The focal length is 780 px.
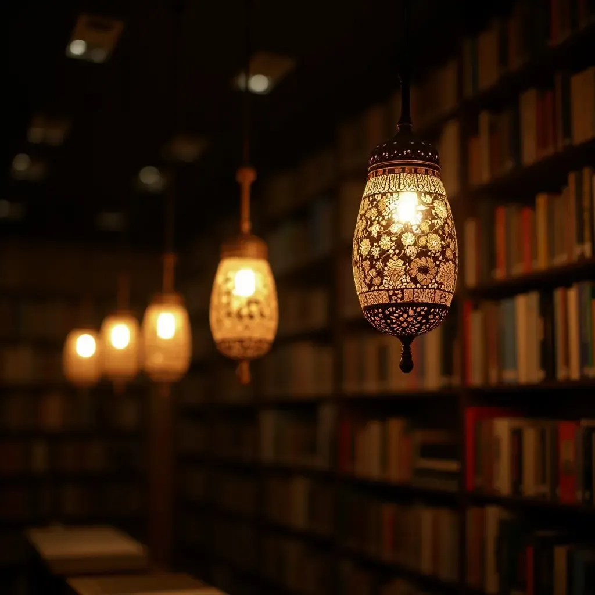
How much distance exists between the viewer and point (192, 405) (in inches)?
251

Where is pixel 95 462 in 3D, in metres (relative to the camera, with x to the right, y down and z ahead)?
(-1.69, 1.38, 6.55)

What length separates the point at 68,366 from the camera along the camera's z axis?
183 inches

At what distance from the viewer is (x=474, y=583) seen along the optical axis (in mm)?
2771

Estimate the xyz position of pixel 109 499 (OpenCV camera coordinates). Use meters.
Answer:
(-1.57, 1.70, 6.56)

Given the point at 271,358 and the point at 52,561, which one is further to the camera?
the point at 271,358

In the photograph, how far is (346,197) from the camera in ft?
13.0

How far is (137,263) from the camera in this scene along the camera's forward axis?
700 cm

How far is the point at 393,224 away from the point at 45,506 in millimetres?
5533

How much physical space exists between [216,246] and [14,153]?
1.83 meters

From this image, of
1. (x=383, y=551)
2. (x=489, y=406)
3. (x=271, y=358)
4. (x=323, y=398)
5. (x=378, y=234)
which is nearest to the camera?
(x=378, y=234)

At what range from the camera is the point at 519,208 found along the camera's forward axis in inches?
109

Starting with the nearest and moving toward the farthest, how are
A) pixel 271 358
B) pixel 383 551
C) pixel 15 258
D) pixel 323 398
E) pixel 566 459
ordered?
pixel 566 459
pixel 383 551
pixel 323 398
pixel 271 358
pixel 15 258

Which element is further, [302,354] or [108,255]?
[108,255]

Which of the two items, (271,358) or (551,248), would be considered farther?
(271,358)

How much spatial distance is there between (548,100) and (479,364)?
95cm

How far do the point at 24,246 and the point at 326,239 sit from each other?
11.1 ft

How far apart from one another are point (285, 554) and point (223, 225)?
2.55m

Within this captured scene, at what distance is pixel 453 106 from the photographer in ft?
10.3

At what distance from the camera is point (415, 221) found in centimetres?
155

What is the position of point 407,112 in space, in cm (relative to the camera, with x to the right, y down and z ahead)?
(24, -40, 171)

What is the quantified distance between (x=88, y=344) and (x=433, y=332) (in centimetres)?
229

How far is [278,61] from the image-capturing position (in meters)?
3.48
